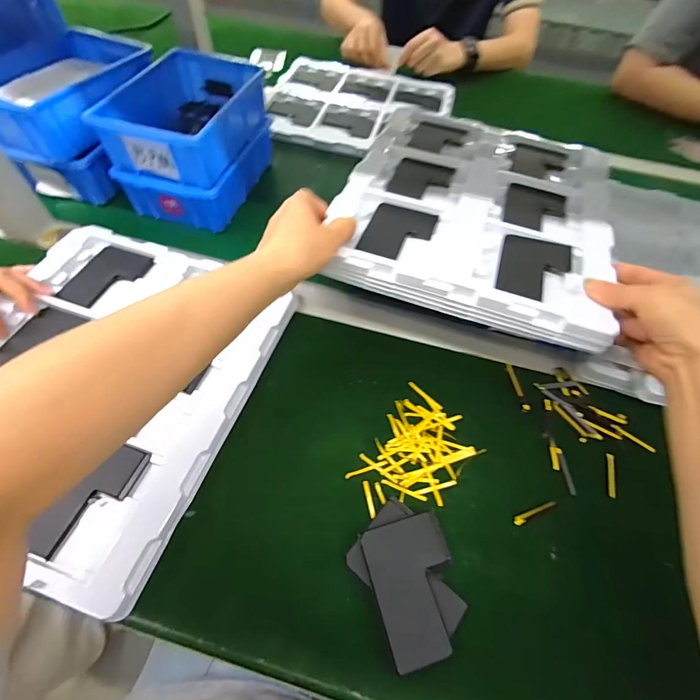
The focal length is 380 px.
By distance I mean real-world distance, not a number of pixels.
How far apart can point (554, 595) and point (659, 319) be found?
225 millimetres

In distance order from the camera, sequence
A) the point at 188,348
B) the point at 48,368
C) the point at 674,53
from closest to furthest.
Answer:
the point at 48,368, the point at 188,348, the point at 674,53

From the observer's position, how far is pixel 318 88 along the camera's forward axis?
2.306 ft

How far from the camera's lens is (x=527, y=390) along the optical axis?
38.2 cm

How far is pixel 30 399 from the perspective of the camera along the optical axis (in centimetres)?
17.5

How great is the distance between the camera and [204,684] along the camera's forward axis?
39.1cm

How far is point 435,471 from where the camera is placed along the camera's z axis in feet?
1.084

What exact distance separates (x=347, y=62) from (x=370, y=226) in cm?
61.6

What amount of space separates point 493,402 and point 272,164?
47.9 centimetres

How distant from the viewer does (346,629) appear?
265 millimetres

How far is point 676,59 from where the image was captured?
72.2 centimetres

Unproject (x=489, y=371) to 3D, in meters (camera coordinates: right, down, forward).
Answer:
(0.148, 0.022, 0.399)

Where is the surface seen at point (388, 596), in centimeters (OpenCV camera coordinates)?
(2.7, 17.7, 26.9)

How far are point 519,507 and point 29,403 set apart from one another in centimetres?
34.5

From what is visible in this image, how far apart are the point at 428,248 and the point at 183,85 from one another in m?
0.422

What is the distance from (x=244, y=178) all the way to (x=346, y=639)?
0.508 m

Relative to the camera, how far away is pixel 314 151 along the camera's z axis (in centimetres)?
60.2

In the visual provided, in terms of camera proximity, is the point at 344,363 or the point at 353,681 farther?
the point at 344,363

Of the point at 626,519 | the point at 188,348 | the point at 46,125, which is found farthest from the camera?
the point at 46,125

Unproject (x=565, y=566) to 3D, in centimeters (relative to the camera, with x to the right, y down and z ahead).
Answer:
(16.9, 17.0, 29.6)

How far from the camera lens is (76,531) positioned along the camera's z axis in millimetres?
284

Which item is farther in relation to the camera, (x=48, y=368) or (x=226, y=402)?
(x=226, y=402)

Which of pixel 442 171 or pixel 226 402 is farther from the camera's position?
pixel 442 171
